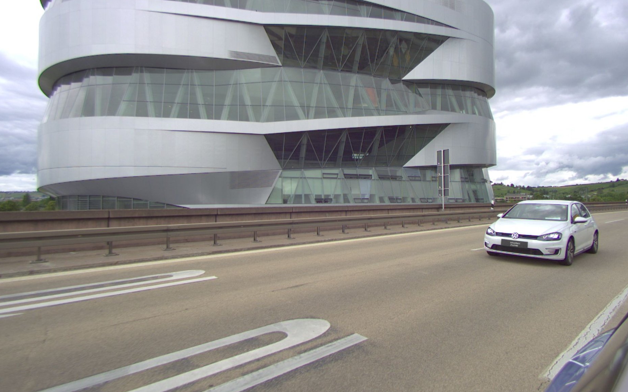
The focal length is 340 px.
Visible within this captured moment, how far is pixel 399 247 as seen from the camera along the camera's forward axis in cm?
974

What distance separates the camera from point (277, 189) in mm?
46247

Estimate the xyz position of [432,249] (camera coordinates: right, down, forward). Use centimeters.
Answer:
(334, 145, 953)

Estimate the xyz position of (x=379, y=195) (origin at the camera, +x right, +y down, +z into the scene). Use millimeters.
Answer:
(10048, -74, 51470)

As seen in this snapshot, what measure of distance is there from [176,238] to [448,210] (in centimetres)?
1344

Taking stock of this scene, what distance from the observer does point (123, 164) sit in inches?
1570

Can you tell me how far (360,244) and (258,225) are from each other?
320 cm

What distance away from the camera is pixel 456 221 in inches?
749

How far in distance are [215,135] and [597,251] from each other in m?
39.7

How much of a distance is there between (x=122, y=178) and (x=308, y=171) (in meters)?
23.6

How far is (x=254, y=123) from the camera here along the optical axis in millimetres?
43313

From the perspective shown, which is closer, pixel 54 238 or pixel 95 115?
pixel 54 238

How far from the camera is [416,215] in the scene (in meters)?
15.8

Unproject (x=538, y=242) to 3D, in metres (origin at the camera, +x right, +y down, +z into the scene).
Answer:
(5.01, 0.99, 7.59)

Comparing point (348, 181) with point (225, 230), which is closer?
point (225, 230)

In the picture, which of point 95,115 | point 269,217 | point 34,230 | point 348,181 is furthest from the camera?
point 348,181

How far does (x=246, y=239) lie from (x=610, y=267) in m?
9.14

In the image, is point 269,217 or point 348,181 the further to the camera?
point 348,181

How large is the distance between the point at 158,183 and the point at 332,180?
23293 millimetres

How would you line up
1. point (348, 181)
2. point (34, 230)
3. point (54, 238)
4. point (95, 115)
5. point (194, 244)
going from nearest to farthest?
point (54, 238), point (34, 230), point (194, 244), point (95, 115), point (348, 181)

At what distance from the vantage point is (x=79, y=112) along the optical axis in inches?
1593

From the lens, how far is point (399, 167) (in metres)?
54.9

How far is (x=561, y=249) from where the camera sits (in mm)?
7413
